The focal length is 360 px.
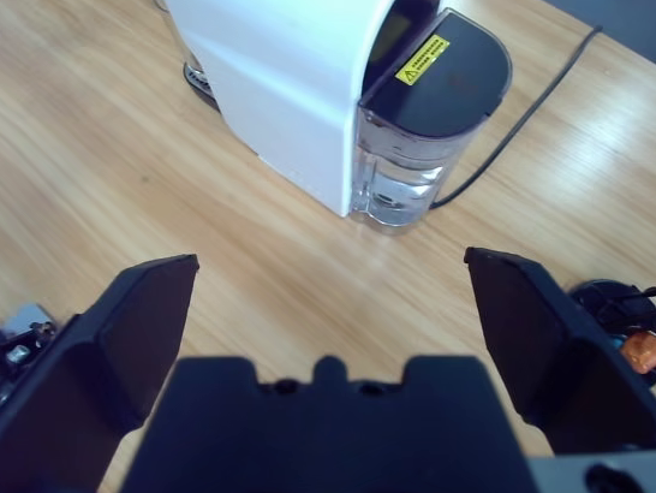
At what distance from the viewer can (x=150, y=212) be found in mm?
398

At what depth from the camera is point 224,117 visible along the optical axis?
402 millimetres

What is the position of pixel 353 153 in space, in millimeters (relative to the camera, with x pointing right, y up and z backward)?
(20, 72, -282)

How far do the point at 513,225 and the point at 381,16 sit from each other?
27.0 cm

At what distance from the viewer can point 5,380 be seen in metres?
0.294

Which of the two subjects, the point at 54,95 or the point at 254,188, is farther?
the point at 54,95

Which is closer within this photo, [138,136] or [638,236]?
[638,236]

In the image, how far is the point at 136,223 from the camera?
394 millimetres

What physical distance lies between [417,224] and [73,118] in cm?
42.7

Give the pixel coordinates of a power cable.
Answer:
(531,111)

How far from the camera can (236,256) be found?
37.8 centimetres

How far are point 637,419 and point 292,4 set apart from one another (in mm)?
247

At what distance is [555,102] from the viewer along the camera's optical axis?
1.432 feet

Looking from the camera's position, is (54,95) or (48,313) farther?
(54,95)

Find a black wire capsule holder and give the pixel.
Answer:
[637, 331]

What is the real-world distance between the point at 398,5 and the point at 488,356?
29.9 centimetres

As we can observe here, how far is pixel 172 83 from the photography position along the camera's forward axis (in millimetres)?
459

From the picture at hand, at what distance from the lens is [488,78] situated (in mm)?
238

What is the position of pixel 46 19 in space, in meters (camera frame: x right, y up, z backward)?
(-0.386, 0.311, -0.504)

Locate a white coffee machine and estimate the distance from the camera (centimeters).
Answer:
(282, 66), 25.5 centimeters
